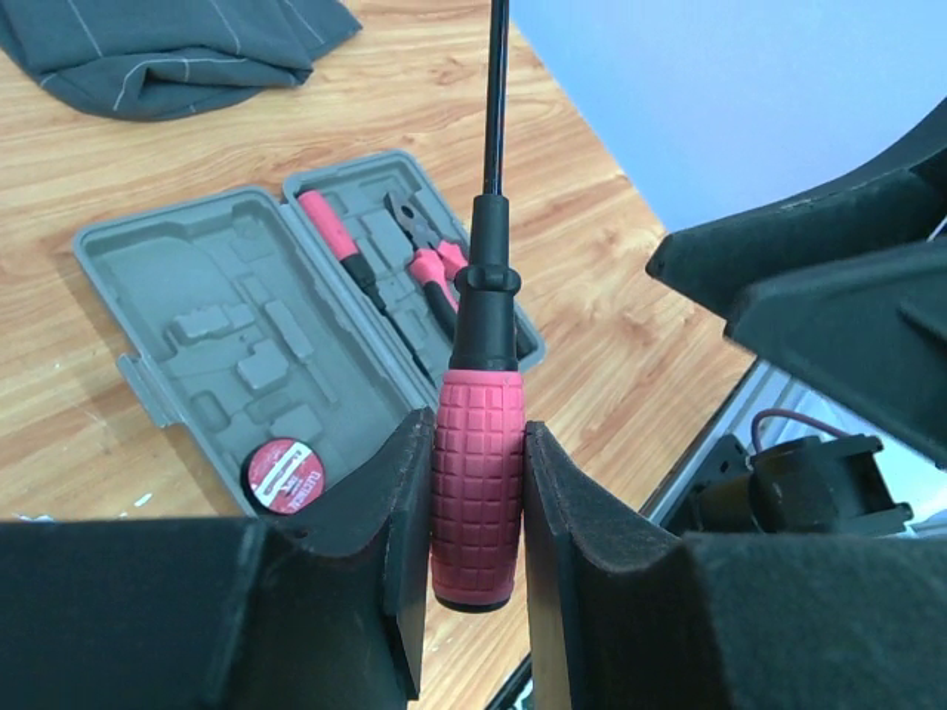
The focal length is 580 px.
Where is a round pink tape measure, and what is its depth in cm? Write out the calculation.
Location: (284, 474)
Edge pixels: (252, 497), (316, 454)
Apparent span = sqrt((316 - 252)**2 + (497 - 454)**2) = 77 px
Real span ~ 4.1 cm
Depth = focal length * real span / apparent span = 580 * 4.1 / 77 = 30.9 cm
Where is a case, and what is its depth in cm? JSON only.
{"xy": [261, 346], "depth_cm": 34.0}
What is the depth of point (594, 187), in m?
0.62
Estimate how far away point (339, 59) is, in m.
0.50
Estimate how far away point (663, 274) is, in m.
0.16
